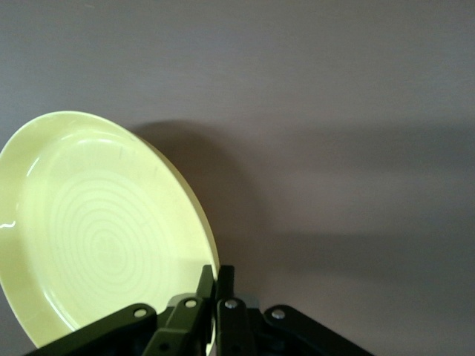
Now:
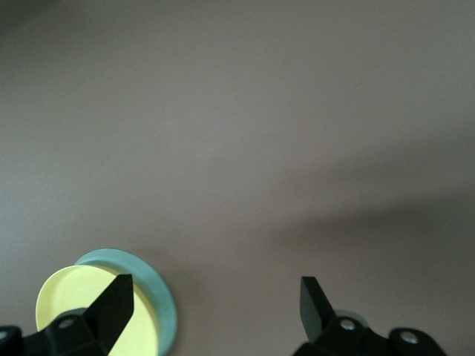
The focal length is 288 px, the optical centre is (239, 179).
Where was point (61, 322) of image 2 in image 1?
on the gripper
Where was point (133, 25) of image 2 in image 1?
out of view
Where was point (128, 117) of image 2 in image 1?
out of view
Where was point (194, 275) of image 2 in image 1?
out of view
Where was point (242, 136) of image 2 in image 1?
out of view
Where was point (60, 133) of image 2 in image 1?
out of view
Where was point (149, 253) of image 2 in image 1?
out of view
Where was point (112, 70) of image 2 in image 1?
out of view
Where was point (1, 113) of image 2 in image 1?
out of view
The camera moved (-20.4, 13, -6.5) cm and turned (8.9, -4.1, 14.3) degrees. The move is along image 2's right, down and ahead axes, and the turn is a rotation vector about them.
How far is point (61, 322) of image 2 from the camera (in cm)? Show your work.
Match in image 1: it moves with the camera, so can't triangulate
Depth by eye ≈ 10.4 cm
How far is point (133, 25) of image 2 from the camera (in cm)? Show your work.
Match in image 1: out of view, so can't triangulate
Depth by eye ≈ 34.7 cm
